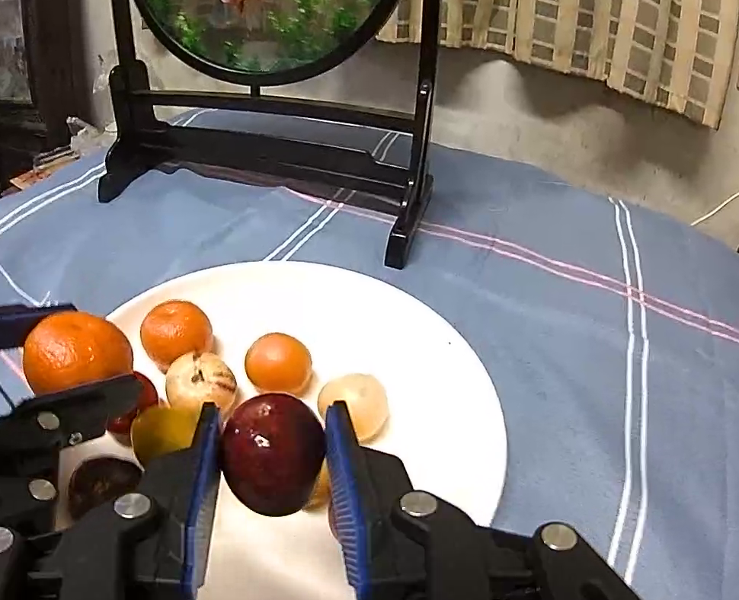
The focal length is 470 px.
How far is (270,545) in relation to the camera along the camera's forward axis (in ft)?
0.665

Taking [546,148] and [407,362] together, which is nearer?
[407,362]

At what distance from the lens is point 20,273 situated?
1.115 feet

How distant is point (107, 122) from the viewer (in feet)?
4.075

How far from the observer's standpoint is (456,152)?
0.587 meters

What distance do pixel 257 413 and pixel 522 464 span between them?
198mm

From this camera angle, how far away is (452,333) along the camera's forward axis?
288mm

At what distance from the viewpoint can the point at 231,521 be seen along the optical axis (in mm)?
209

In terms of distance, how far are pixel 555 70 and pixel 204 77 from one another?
0.942 meters

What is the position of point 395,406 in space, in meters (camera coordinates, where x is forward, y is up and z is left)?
(0.273, -0.063, -0.017)

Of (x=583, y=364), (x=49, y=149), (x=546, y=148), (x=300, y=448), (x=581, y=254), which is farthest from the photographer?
(x=49, y=149)

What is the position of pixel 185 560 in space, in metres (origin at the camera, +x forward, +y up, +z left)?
(0.062, -0.042, 0.027)

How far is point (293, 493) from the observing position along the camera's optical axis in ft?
0.339

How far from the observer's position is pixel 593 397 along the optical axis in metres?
0.286

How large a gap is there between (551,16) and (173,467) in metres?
0.928

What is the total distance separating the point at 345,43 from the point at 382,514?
0.393 m

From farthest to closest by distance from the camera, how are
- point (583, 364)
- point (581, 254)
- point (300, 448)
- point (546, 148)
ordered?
point (546, 148), point (581, 254), point (583, 364), point (300, 448)

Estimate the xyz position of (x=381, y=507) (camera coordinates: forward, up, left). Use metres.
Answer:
(0.079, -0.037, -0.003)

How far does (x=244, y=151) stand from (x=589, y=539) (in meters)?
0.462

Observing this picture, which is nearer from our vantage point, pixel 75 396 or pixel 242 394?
pixel 75 396

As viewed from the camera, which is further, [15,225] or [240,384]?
[15,225]

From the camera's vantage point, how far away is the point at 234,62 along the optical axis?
1.334 feet

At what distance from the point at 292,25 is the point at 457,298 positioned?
0.922 ft
